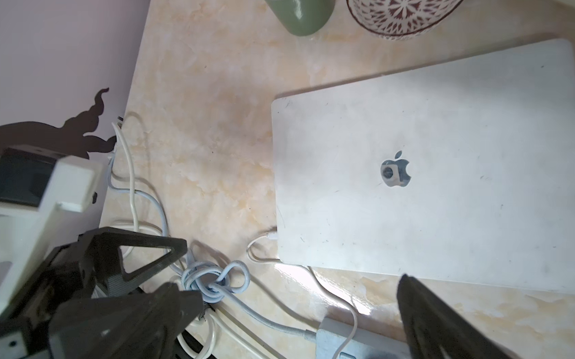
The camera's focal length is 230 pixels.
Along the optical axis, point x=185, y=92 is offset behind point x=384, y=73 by 13.5 cm.
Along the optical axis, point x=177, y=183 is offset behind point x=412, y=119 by 16.4 cm.
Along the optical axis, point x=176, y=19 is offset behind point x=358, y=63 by 13.5 cm.
